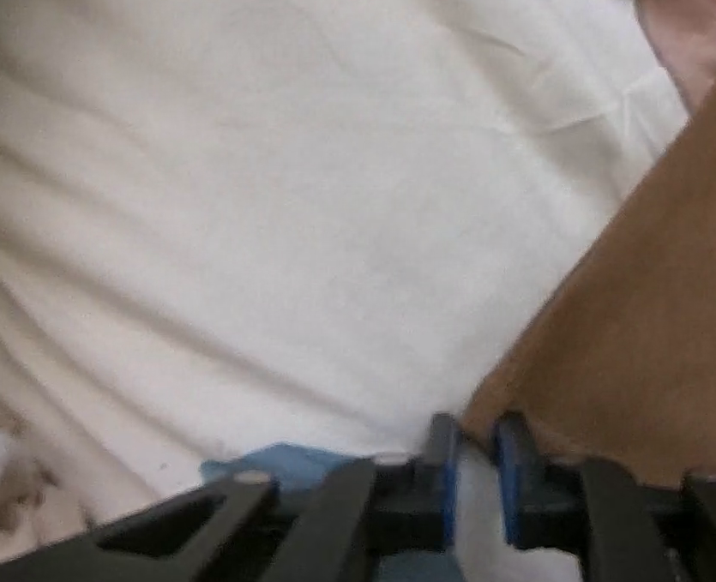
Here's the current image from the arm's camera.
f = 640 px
* **measured depth of point x=442, y=158 (metres):** 0.154
* **distance camera to point x=77, y=71 (metres):** 0.153
* **point x=423, y=315 camera range (metres):** 0.153
* **point x=640, y=221 z-depth (metres):** 0.154
* **Distance (point x=423, y=315, point x=442, y=158) (metres):** 0.040
* **point x=65, y=272 camera depth (metres):** 0.151
